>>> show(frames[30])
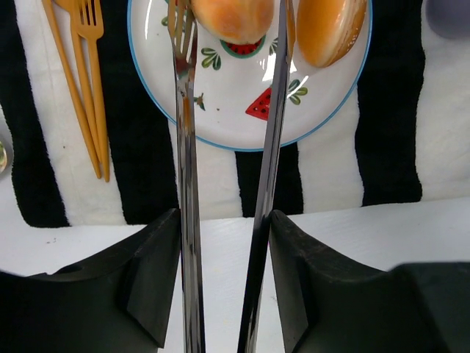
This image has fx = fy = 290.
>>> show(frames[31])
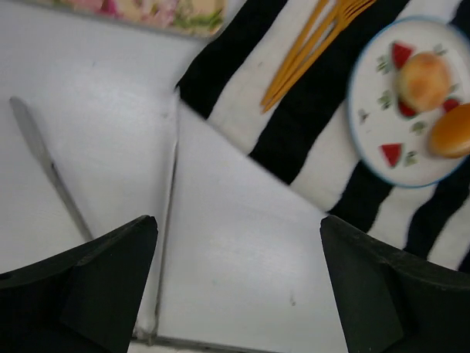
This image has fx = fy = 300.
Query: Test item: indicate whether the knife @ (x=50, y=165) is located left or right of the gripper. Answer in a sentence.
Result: In the photo, the knife @ (x=50, y=165) is found to the left of the gripper.
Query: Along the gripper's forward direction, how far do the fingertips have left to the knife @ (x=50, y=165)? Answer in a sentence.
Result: The axial distance from the jaws to the knife @ (x=50, y=165) is 0.122m.
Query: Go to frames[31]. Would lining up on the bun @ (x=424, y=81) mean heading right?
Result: yes
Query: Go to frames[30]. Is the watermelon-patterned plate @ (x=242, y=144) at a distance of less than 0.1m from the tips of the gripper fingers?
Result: no
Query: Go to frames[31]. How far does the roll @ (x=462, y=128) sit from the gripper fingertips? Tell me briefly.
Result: Straight-line range from the fingertips to the roll @ (x=462, y=128): 0.343m.
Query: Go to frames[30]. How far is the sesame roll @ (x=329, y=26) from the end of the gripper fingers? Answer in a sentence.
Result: From the end effector fingertips to the sesame roll @ (x=329, y=26) it is 0.156m.
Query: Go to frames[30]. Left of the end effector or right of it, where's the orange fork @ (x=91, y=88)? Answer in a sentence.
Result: To bring the tool in line with the orange fork @ (x=91, y=88), nudge it left.
